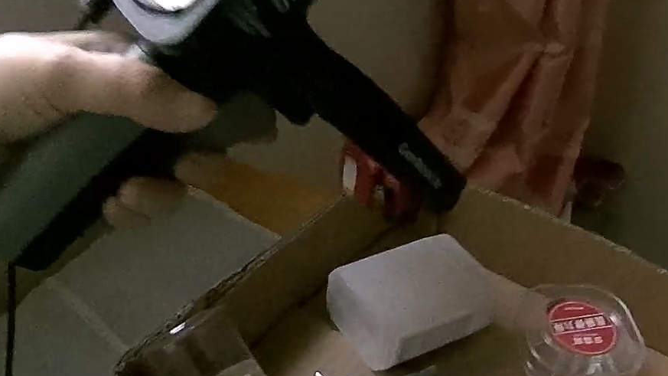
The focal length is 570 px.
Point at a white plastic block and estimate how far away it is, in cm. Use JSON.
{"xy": [409, 300], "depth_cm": 31.5}
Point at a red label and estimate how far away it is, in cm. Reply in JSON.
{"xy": [581, 326], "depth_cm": 31.8}
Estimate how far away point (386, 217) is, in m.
0.396
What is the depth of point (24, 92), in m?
0.138
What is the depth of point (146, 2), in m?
0.141
